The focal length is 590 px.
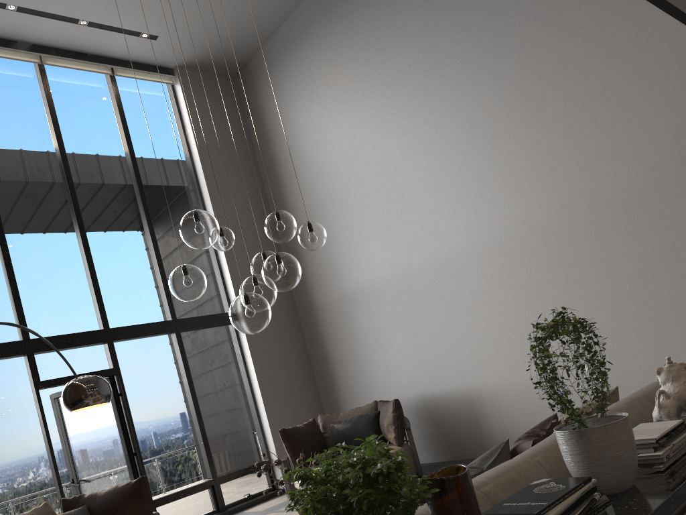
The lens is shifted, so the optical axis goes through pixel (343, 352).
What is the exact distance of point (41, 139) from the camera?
6.88 m

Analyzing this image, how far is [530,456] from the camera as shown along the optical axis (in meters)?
2.01

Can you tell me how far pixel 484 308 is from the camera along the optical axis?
20.2 ft

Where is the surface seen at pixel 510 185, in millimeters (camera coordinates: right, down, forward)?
(1638, -1634, 5722)

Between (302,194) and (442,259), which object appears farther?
(302,194)

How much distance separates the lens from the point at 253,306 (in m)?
3.21

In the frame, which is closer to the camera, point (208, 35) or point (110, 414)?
point (110, 414)

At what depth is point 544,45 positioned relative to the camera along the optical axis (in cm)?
526

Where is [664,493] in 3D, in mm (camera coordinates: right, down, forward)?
(866, 378, 1581)

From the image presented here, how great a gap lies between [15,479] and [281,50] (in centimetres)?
616

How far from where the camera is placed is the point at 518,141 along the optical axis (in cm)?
559

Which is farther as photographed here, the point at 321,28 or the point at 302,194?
the point at 302,194

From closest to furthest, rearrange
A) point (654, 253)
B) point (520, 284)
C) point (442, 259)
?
point (654, 253) < point (520, 284) < point (442, 259)

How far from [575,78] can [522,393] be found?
296 cm

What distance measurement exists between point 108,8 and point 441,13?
3723mm

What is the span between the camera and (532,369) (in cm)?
587

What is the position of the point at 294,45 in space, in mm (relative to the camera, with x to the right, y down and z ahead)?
(-630, -3981, 7607)

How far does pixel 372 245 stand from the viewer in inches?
283

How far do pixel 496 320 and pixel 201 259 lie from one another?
4071 mm

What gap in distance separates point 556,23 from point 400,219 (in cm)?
245

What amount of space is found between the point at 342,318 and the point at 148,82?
4168 mm

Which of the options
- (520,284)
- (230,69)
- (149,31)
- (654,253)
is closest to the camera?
(654,253)

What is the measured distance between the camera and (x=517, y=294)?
5.86m
